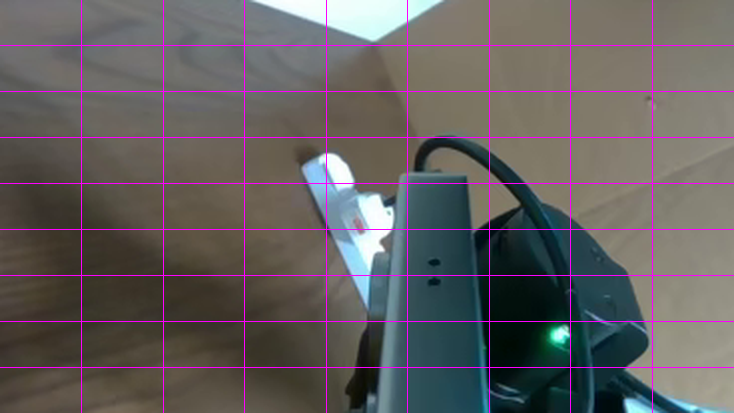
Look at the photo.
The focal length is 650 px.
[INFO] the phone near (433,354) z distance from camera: 0.09 meters
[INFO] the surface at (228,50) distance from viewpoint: 0.68 meters
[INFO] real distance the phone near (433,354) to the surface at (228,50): 0.64 meters
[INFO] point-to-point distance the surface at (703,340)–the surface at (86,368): 0.86 meters
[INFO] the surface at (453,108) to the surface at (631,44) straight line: 0.30 meters
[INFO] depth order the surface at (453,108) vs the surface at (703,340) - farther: The surface at (453,108)
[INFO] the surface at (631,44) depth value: 0.94 meters
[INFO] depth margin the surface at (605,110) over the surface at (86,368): 0.58 meters
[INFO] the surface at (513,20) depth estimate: 1.01 meters
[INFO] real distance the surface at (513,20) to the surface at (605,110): 0.20 meters
